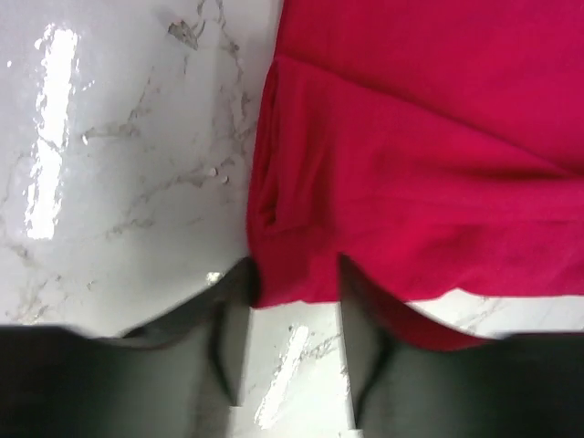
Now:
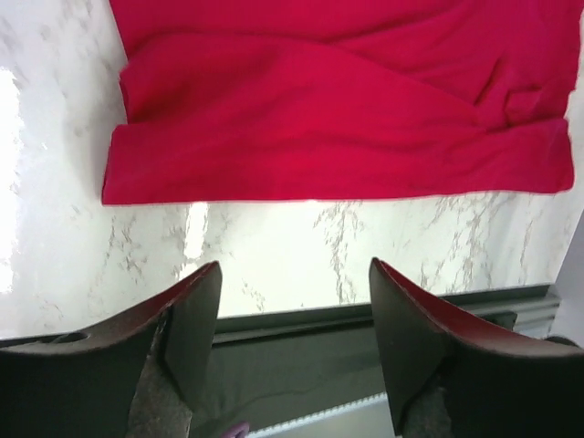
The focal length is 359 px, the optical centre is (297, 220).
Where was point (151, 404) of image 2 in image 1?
on the gripper
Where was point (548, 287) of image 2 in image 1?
out of view
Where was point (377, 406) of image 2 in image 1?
out of view
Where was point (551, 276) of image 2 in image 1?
out of view
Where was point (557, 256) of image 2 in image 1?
out of view
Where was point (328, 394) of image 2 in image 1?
out of view
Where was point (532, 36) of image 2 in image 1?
out of view
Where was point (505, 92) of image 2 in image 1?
out of view
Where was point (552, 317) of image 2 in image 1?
out of view
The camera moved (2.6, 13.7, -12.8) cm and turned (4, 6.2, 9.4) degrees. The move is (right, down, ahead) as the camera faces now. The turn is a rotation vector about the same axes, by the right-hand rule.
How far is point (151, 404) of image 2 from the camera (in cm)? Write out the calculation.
Same point in image 1: it moves with the camera, so can't triangulate
Depth by eye ≈ 7.9 cm
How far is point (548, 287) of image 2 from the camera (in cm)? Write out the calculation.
Same point in image 1: out of view, so can't triangulate
Depth by eye ≈ 74.8 cm
